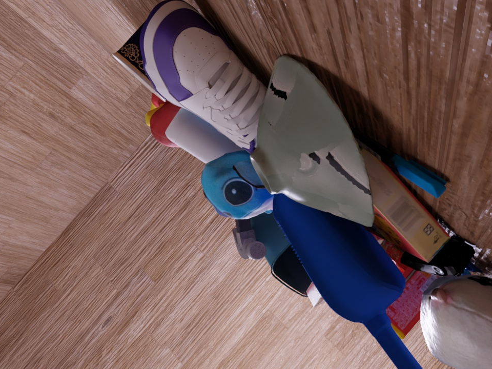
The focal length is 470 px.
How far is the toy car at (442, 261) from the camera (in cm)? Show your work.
Opposite edges: (410, 267), (473, 247)
Actual span across the view ≈ 7.0 cm
Apparent span = √((473 - 410)² + (267 - 247)²) = 66 px
Depth = focal length · actual span / apparent span = 470 · 7.0 / 66 = 49.8 cm
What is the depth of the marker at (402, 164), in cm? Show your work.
Opposite edges: (353, 134), (444, 191)
Actual span across the view ≈ 9.3 cm
Apparent span = √((444 - 353)² + (191 - 134)²) = 107 px
Depth = focal length · actual span / apparent span = 470 · 9.3 / 107 = 40.9 cm
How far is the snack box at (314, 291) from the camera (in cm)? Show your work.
Opposite edges: (309, 299), (376, 235)
Actual span across the view ≈ 17.4 cm
Apparent span = √((376 - 309)² + (299 - 235)²) = 93 px
Depth = focal length · actual span / apparent span = 470 · 17.4 / 93 = 87.9 cm
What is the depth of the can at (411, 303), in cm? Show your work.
Opposite edges: (435, 275), (395, 332)
Actual span across the view ≈ 11.3 cm
Apparent span = √((435 - 395)² + (332 - 275)²) = 70 px
Depth = focal length · actual span / apparent span = 470 · 11.3 / 70 = 75.9 cm
